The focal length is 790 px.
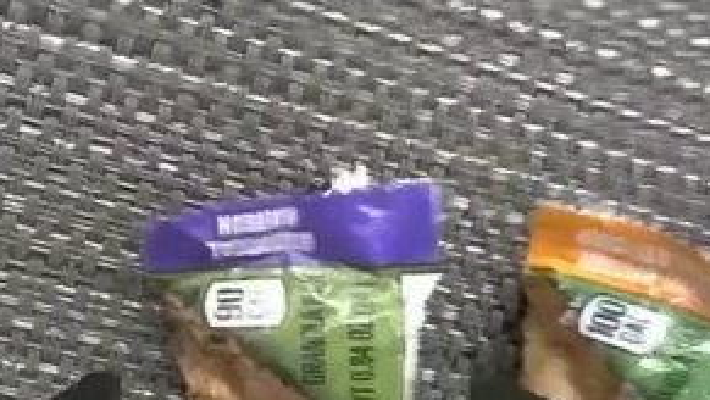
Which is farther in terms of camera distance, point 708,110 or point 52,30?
point 708,110

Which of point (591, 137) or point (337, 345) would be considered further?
point (591, 137)

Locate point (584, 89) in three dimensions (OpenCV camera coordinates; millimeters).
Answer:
(36, -17, 136)

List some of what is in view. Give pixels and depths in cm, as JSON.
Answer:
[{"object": "orange-ended bar", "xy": [645, 315], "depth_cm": 12.5}]

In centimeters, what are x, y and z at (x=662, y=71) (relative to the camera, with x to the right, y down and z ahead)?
(4.9, -2.0, 13.9)

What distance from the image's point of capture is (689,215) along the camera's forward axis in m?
0.146

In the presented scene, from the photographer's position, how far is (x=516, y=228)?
137 mm

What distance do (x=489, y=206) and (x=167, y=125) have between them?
0.054 m

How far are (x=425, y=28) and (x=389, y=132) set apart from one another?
1.7 cm

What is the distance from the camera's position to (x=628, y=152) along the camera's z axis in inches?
5.52

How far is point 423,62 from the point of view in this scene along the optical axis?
127mm

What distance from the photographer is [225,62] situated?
0.386 ft

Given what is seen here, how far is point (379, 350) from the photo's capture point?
0.102 metres

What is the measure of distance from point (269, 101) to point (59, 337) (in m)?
0.049

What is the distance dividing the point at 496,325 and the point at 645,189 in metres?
0.034

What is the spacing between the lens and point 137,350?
12.0cm

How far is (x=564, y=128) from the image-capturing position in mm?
136
